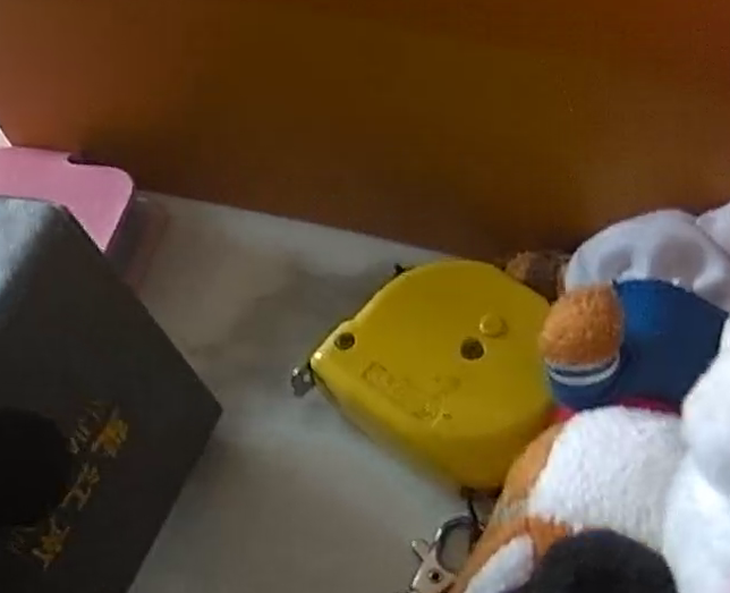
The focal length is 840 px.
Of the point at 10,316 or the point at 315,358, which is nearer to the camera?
the point at 10,316

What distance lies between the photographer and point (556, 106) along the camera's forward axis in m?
0.173

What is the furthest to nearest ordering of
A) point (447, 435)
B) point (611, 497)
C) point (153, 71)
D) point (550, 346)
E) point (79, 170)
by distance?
point (79, 170)
point (153, 71)
point (447, 435)
point (550, 346)
point (611, 497)

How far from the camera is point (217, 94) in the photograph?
0.670 ft

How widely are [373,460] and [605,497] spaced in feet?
0.268

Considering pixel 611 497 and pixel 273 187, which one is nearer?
pixel 611 497

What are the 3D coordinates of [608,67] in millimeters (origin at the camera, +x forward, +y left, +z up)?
(159, -48, 45)

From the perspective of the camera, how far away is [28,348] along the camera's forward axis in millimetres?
135

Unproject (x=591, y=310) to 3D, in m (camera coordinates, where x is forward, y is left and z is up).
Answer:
(0.147, -0.040, -0.001)

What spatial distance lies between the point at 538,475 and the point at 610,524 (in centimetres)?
1.6

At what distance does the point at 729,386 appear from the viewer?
8.7 cm

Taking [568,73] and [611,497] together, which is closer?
[611,497]

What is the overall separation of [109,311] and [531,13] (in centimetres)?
9.7

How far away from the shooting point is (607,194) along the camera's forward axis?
0.190 m

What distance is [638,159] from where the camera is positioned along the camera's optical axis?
0.176m

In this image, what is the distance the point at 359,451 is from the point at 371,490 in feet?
0.034

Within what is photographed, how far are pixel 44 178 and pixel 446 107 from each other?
0.116m

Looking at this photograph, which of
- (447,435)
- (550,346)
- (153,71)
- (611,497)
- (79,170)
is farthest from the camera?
(79,170)

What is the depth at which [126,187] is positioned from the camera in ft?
0.728

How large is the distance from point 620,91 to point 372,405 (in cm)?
8.7

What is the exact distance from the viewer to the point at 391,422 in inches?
7.35

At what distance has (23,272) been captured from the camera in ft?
0.438

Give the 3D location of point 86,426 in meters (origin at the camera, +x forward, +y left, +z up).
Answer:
(0.149, 0.051, -0.023)
